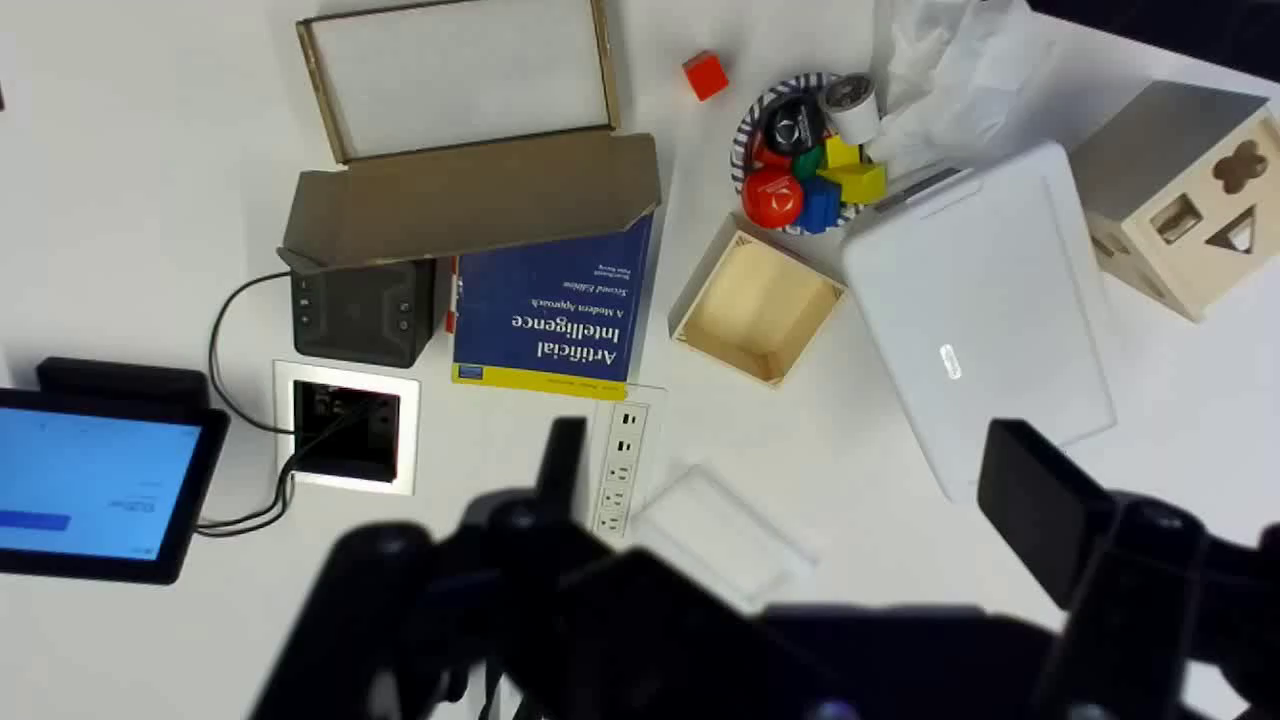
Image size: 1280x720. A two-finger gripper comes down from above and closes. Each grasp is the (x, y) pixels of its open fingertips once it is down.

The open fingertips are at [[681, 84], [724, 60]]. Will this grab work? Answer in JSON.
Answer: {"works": true}

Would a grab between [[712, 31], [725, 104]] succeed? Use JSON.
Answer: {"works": true}

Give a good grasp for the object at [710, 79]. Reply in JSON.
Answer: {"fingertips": [[680, 89], [727, 59]]}

